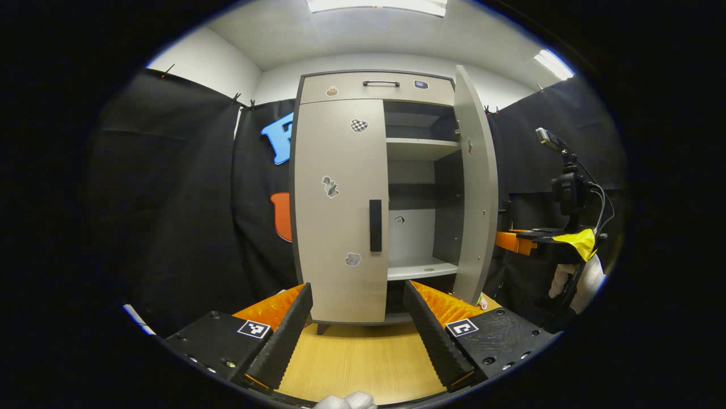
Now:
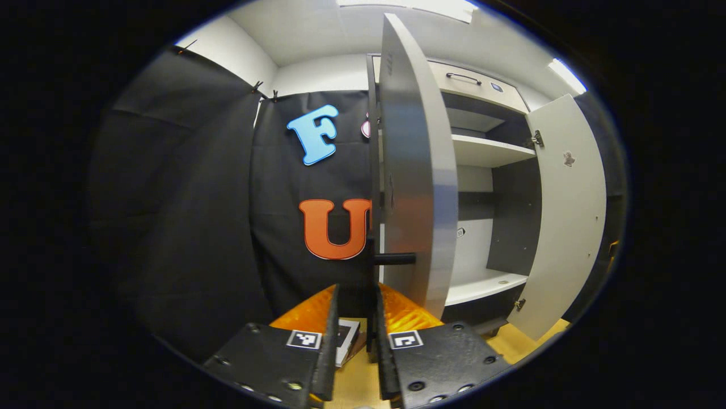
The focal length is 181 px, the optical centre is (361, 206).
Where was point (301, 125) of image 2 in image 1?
[272, 131]
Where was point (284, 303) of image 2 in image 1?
[260, 276]
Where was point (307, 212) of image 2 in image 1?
[276, 203]
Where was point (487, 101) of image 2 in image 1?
[405, 101]
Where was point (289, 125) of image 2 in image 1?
[263, 131]
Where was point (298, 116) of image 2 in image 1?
[270, 122]
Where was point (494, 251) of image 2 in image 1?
[436, 240]
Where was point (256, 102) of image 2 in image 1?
[236, 111]
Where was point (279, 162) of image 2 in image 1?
[255, 162]
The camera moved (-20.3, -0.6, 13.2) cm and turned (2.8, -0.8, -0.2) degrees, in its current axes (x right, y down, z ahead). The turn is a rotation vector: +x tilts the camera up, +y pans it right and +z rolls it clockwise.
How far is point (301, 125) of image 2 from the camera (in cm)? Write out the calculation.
In image 1: (272, 131)
Lens distortion: too large to triangulate
Estimated depth: about 77.9 cm
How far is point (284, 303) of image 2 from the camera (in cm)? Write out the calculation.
In image 1: (260, 276)
Lens distortion: too large to triangulate
Estimated depth: about 74.6 cm
